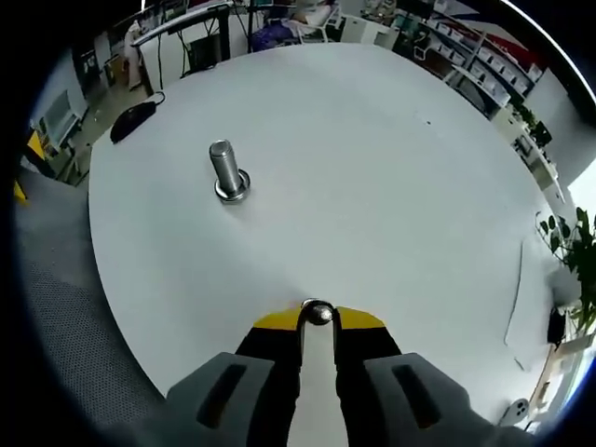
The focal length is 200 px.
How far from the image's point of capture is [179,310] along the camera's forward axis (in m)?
0.135

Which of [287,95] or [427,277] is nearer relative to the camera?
[427,277]

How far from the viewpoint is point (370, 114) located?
0.285 meters

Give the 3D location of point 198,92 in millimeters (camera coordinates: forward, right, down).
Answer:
(272, -216, -251)

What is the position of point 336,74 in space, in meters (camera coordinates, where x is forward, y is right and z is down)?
(0.349, 0.058, -0.336)

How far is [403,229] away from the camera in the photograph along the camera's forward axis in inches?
7.84

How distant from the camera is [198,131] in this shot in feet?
0.736

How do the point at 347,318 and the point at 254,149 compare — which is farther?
the point at 254,149

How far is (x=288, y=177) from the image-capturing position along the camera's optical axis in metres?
0.206

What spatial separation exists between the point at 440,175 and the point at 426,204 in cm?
7.9

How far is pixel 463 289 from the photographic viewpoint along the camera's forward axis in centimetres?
17.8

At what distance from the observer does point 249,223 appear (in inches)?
7.05

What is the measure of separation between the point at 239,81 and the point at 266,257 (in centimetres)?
34.8

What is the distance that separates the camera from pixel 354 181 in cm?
21.6

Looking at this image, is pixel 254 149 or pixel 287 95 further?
pixel 287 95

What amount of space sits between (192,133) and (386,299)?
12.46 inches

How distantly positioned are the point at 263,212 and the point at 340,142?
13.8 centimetres

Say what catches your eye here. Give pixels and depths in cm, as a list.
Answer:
- washer (318, 313): 11.1 cm
- white table (391, 185): 22.2 cm
